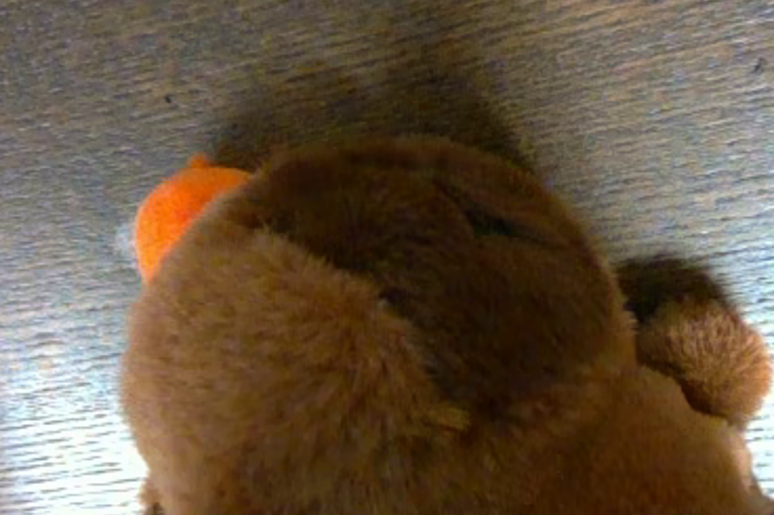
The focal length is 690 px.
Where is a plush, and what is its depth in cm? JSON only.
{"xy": [442, 444], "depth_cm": 6.8}
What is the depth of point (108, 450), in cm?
13.8
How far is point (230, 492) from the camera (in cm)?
6.7
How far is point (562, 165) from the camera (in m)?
0.104
